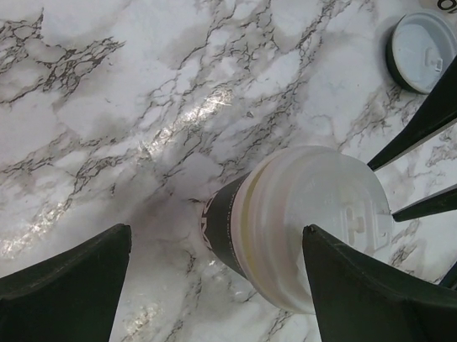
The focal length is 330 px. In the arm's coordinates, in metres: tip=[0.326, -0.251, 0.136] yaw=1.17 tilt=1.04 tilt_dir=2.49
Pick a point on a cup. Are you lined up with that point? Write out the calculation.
Cup: pixel (254, 220)
Where the gripper would land if lowered straight down: (163, 231)
Gap right in the picture ≈ 0.019 m
Gap up in the picture ≈ 0.006 m
Picture right, in the arm's axes = (cos(yaw), sin(yaw)) = (cos(1.17), sin(1.17)) = (0.390, 0.921)
Picture up, in the arm's axes = (-sin(yaw), cos(yaw)) = (-0.921, 0.390)
Move = gap right × picture right + gap up × picture up = 0.019 × (0.390, 0.921) + 0.006 × (-0.921, 0.390) = (0.002, 0.020) m
Target = tip + move = (0.326, -0.251) + (0.002, 0.020) = (0.328, -0.231) m
Distance to move = √(0.002² + 0.020²) = 0.02010 m
Lined up (within 0.02 m)? 0.02010 ≥ 0.02, so no
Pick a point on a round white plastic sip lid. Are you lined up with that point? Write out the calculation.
Round white plastic sip lid: pixel (424, 39)
Where the gripper would land if lowered straight down: (163, 231)
Gap right in the picture ≈ 0.287 m
Gap up in the picture ≈ 0.214 m
Picture right, in the arm's axes = (cos(yaw), sin(yaw)) = (cos(1.17), sin(1.17)) = (0.390, 0.921)
Picture up, in the arm's axes = (-sin(yaw), cos(yaw)) = (-0.921, 0.390)
Move = gap right × picture right + gap up × picture up = 0.287 × (0.390, 0.921) + 0.214 × (-0.921, 0.390) = (-0.085, 0.348) m
Target = tip + move = (0.326, -0.251) + (-0.085, 0.348) = (0.241, 0.097) m
Distance to move = √((-0.085)² + 0.348²) = 0.358 m
Lined up (within 0.02 m)? 0.358 ≥ 0.02, so no
